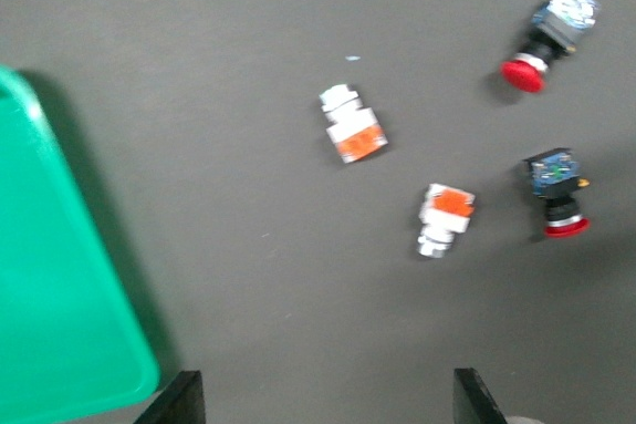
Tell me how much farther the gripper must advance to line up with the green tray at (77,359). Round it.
27 centimeters
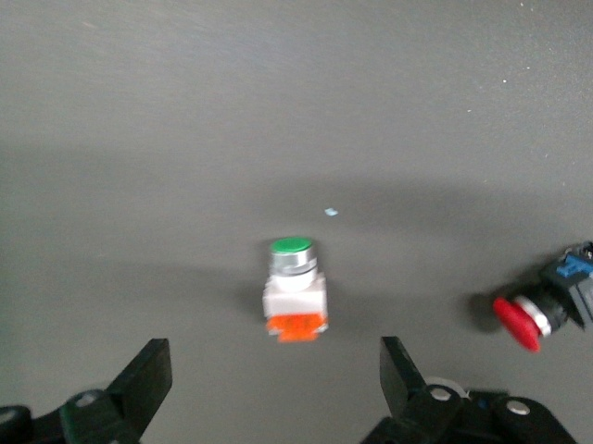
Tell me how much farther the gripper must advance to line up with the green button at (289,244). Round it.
7 centimeters
